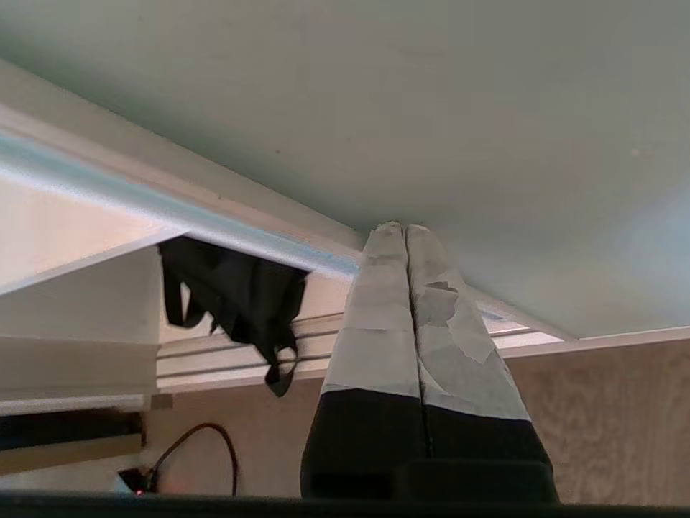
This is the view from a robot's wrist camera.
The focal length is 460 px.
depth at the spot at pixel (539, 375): 72 cm
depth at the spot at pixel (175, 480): 106 cm
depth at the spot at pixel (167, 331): 106 cm
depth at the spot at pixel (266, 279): 83 cm
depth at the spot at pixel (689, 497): 59 cm
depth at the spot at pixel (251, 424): 98 cm
